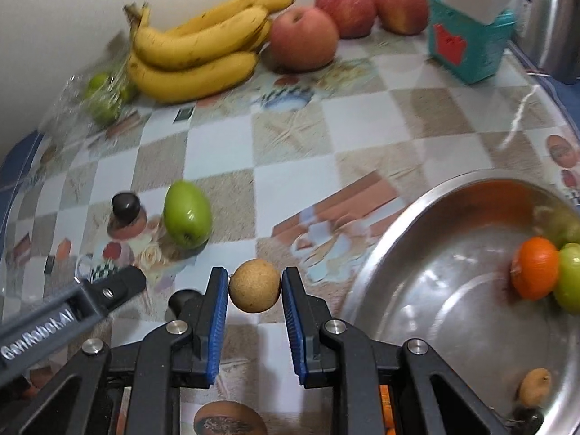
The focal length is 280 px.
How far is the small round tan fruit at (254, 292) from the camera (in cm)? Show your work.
Physical size ≈ 2.6 cm
Endpoints: (254, 258), (254, 313)
Size in the image = 313 - 258 = 55 px
Distance from the camera = focal length × physical size / size in the image = 280 × 2.6 / 55 = 13.2 cm
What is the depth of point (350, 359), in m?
0.06
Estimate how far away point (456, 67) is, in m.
0.20
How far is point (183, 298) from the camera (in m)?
0.17
